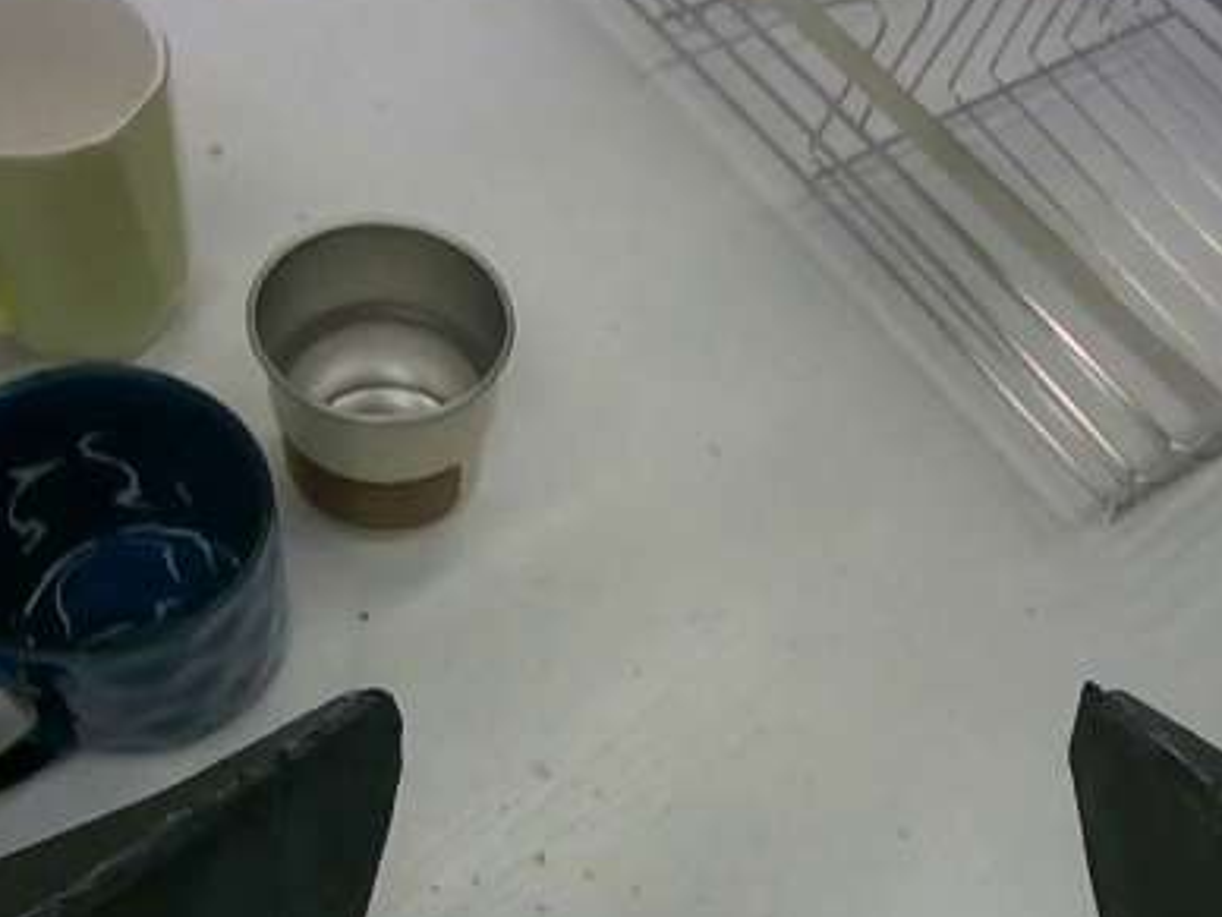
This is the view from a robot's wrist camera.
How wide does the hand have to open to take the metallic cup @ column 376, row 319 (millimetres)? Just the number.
73
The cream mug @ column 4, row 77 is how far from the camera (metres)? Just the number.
0.355
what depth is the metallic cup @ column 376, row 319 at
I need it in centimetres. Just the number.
41.9
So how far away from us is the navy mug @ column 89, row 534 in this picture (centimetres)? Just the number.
37.3
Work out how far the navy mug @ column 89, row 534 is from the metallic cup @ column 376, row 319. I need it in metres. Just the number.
0.114
